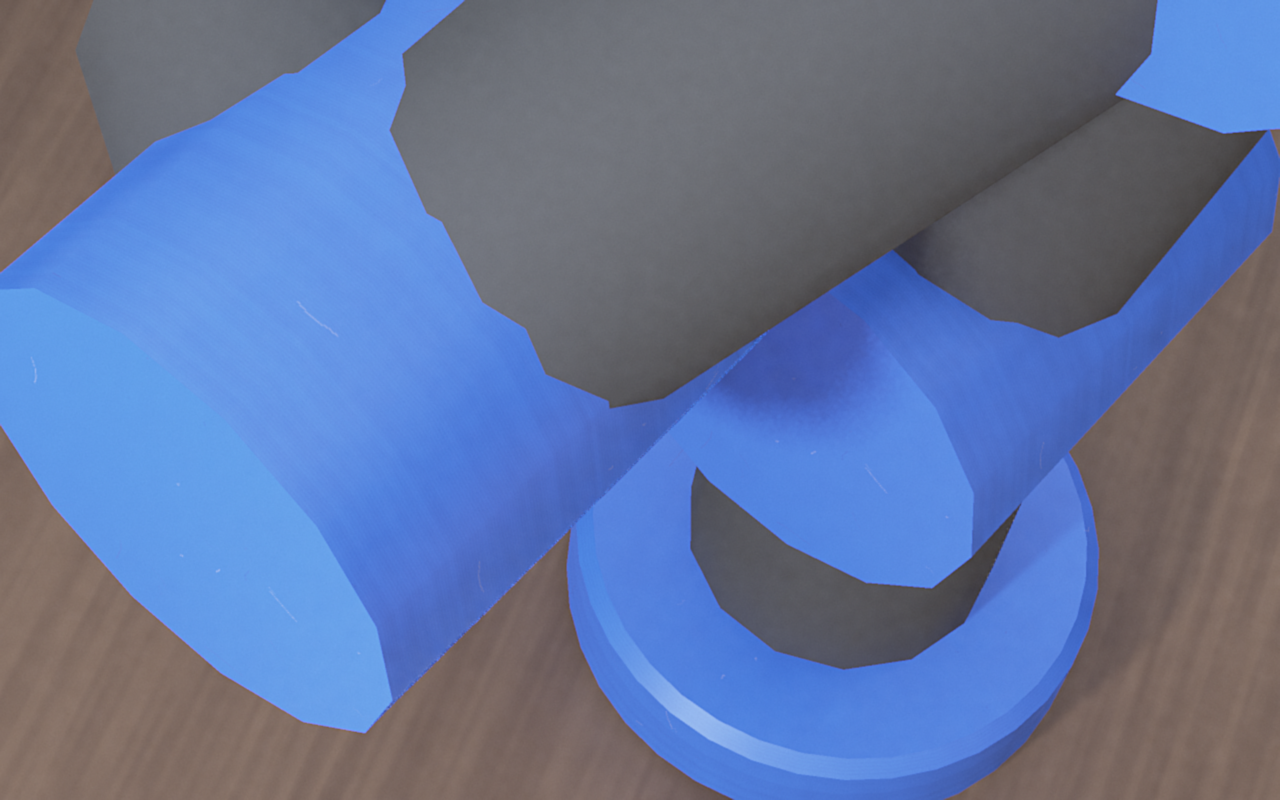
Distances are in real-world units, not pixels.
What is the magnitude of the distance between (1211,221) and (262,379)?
0.26m

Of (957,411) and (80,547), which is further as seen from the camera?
(80,547)

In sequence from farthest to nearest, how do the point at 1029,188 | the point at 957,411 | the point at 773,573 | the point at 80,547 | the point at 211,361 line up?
the point at 80,547, the point at 773,573, the point at 957,411, the point at 1029,188, the point at 211,361

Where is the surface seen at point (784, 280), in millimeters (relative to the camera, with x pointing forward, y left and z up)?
(586, -25, 21)

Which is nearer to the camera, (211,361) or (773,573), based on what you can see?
(211,361)

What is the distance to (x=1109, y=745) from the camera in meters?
0.89

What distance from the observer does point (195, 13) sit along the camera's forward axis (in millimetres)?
612

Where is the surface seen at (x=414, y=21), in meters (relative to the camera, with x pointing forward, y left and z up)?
(0.606, 0.040, 0.068)

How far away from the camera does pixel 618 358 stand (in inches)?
23.28

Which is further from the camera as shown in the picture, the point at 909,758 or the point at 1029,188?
the point at 909,758

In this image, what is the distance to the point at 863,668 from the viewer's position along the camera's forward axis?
0.86m

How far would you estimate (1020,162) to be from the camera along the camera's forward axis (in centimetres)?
58.8

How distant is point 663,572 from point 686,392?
246 mm

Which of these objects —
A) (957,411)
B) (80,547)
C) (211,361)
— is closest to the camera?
(211,361)

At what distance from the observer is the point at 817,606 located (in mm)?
832

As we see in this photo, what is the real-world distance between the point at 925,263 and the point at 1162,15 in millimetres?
140

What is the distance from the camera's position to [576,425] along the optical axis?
59.6 cm

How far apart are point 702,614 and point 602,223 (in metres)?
0.30

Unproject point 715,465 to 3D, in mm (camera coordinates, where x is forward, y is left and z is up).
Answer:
(772, -17, -15)

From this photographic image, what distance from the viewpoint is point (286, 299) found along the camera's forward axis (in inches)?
22.45

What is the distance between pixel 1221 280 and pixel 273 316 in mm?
270

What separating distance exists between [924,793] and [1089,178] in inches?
10.53

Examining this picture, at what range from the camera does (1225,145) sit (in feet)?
2.09
